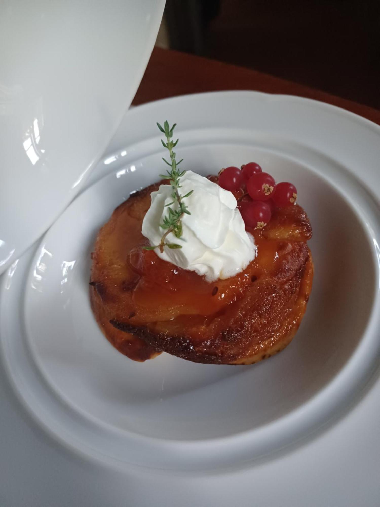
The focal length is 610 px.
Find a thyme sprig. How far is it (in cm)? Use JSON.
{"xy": [175, 194], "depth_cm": 24.9}
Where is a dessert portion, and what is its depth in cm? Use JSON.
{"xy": [203, 268], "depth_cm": 26.7}
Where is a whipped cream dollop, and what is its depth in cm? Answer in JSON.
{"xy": [202, 229], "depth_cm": 25.2}
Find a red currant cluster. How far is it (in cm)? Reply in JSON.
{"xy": [257, 193], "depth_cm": 29.0}
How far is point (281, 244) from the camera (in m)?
0.285
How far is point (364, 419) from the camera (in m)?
0.224
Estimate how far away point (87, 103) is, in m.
0.249
